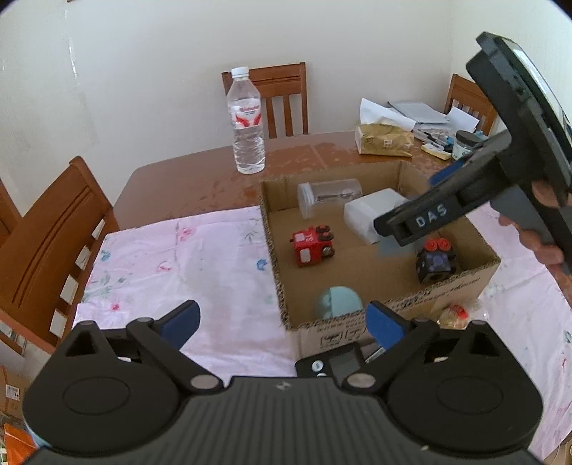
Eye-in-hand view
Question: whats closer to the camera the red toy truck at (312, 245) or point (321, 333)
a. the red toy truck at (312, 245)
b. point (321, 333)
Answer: b.

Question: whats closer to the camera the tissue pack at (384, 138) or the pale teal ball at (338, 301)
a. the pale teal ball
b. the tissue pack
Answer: a.

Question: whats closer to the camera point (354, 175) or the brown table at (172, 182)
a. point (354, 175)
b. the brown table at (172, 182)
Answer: a.

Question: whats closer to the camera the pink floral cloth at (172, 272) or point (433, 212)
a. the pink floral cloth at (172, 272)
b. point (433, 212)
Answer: b.

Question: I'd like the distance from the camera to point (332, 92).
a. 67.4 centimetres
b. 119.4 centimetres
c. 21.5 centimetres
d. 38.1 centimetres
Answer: b.

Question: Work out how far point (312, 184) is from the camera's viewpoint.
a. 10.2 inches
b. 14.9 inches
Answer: b.

